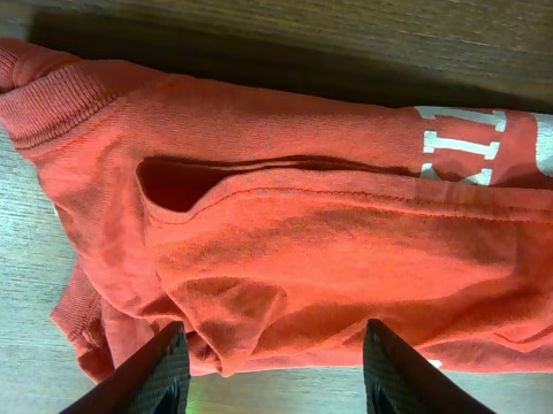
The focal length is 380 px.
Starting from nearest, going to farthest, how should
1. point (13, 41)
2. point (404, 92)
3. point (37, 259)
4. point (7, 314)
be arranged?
point (13, 41) → point (404, 92) → point (37, 259) → point (7, 314)

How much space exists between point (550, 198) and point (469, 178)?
0.128ft

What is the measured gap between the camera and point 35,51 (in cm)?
12.6

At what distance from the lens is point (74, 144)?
0.128 m

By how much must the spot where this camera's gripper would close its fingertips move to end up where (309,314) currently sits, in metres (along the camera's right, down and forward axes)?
(0.016, 0.019, 0.089)

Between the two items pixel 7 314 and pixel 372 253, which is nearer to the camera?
pixel 372 253

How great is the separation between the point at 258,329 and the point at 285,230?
5.8 cm

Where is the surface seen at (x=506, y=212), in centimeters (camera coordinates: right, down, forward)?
(9.7, 0.2, 15.6)

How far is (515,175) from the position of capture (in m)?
0.156

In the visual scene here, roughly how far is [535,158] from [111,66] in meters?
0.169

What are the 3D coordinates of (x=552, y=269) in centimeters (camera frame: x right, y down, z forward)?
(12.4, 2.8, 16.5)

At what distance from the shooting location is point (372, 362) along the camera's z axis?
86 millimetres

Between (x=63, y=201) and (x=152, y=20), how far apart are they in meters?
0.076

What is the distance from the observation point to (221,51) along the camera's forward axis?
144mm

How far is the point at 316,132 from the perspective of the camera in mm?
131

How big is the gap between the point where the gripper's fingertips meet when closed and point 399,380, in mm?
35

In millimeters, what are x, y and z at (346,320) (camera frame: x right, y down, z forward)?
(34, 56, 183)

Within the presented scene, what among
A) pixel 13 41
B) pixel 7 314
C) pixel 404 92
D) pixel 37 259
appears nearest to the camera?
pixel 13 41

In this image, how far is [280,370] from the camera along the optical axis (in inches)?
10.14

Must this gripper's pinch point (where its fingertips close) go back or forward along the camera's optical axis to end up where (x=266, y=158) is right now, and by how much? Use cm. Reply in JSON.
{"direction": "forward", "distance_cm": 3.8}

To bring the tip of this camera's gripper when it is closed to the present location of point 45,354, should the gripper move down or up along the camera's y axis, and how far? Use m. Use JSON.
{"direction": "down", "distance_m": 0.062}

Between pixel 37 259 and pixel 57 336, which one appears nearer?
pixel 37 259

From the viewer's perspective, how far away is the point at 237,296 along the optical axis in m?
0.170

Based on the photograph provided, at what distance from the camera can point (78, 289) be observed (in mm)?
204

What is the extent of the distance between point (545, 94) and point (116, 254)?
19.1cm

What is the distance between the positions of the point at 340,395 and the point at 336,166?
20.8cm
